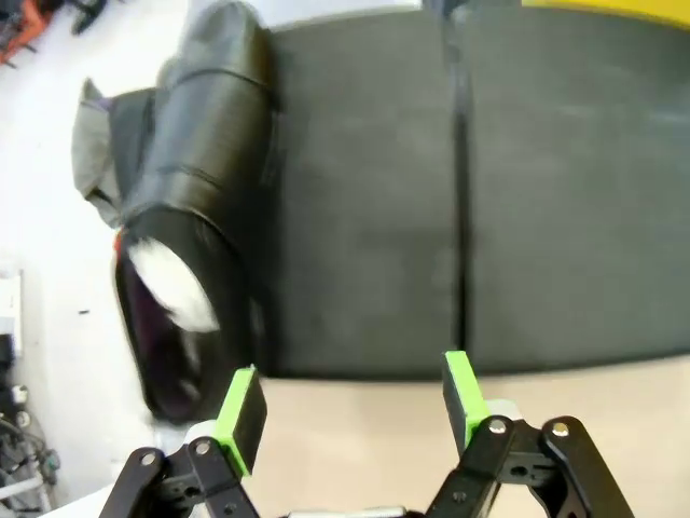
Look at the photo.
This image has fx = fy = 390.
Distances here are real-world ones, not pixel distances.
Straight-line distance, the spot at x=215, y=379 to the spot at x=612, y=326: 253 mm.
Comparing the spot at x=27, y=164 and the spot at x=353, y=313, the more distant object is the spot at x=27, y=164.
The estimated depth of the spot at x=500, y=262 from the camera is 235 mm.
